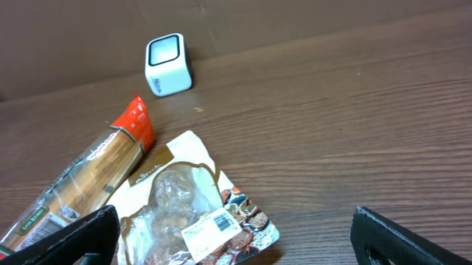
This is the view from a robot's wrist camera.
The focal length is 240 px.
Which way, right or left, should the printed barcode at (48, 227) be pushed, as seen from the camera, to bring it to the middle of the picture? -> Right.
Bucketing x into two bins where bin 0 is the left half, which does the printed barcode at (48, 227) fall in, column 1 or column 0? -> Column 0.
